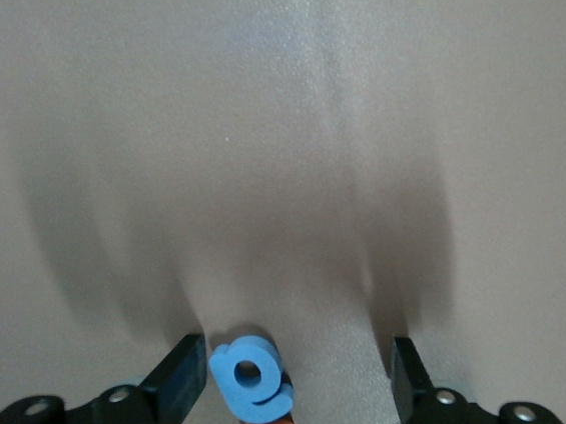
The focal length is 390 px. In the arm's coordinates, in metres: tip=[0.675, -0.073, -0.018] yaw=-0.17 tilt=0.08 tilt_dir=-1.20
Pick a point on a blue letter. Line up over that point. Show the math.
Blue letter: at (248, 375)
Where the gripper would land: (299, 361)
Error right in the image ≈ -0.020 m
Error up in the image ≈ 0.003 m
Image right, in the arm's axes = (cos(yaw), sin(yaw)) = (cos(-0.17), sin(-0.17)) = (0.986, -0.169)
Image up, in the arm's axes = (-sin(yaw), cos(yaw)) = (0.169, 0.986)
Move = error right × image right + error up × image up = -0.020 × (0.986, -0.169) + 0.003 × (0.169, 0.986) = (-0.019, 0.006) m
Target = tip + move = (0.675, -0.073) + (-0.019, 0.006) = (0.656, -0.067) m
Distance to move = √((-0.019)² + 0.006²) = 0.01992 m
Lined up already (within 0.02 m)? 0.01992 < 0.02, so yes
